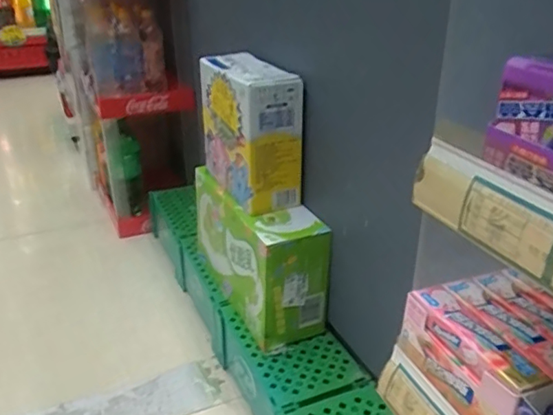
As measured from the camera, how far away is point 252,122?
33.57 inches

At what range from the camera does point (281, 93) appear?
33.07 inches

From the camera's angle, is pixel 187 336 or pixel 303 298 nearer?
pixel 303 298

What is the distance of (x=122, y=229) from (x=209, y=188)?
16.80 inches

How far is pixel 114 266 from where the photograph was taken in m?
1.314

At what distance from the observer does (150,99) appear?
51.10 inches

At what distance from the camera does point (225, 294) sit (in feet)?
3.259

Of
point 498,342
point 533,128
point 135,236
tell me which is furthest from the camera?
point 135,236

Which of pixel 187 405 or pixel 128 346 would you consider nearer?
pixel 187 405

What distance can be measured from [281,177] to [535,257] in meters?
0.617

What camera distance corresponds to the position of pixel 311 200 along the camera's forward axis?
889 mm

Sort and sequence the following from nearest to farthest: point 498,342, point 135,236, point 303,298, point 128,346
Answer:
point 498,342 < point 303,298 < point 128,346 < point 135,236

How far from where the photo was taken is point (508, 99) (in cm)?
29.8

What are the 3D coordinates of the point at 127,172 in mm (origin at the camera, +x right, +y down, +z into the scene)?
(-368, -86, 1369)

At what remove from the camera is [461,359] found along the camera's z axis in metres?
0.370

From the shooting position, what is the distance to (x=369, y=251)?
79.5 cm

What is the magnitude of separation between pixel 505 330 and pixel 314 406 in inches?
18.31

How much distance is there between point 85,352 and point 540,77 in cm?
99.9

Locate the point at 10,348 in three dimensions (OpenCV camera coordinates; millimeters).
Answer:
(-525, 278, 1093)

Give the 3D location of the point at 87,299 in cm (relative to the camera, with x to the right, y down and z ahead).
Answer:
(-41.2, 20.1, 120.9)

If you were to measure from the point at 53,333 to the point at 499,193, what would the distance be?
3.372 ft

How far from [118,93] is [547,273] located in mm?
1108
